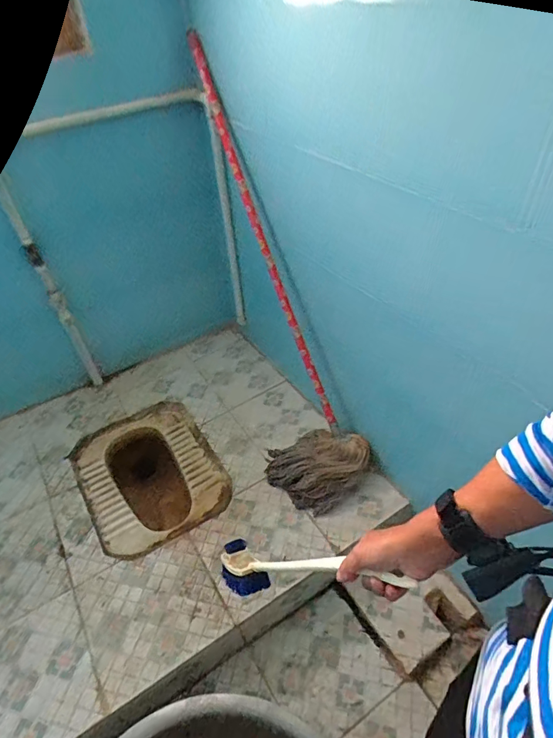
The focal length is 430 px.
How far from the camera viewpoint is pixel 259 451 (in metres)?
1.352

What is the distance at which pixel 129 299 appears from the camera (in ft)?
5.513

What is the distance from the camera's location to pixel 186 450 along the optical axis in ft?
4.608

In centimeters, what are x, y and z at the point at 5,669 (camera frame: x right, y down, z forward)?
(-59.4, 65.9, 94.3)

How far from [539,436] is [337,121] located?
69.8 centimetres

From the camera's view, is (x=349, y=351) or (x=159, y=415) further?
(x=159, y=415)

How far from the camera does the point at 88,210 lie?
1.562m

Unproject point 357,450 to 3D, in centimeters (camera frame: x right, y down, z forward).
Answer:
(22.6, 22.8, 120.4)

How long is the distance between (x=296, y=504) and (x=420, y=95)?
0.993 metres

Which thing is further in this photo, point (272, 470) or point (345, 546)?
point (272, 470)

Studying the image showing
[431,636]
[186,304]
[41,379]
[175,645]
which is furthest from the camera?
[186,304]

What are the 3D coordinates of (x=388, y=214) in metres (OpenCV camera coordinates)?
(0.219, -0.303, 0.842)

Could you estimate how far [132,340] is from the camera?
5.839 feet

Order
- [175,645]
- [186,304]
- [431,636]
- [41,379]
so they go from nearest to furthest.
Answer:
[175,645], [431,636], [41,379], [186,304]

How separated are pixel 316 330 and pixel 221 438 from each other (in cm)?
48.3

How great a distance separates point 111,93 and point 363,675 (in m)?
1.768

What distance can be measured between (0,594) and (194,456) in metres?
0.594

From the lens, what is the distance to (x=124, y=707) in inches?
35.48

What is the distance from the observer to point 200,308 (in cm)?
163.4

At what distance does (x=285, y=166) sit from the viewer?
3.516 feet

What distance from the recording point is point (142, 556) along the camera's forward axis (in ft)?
3.692

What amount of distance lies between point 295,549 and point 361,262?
74.1 cm
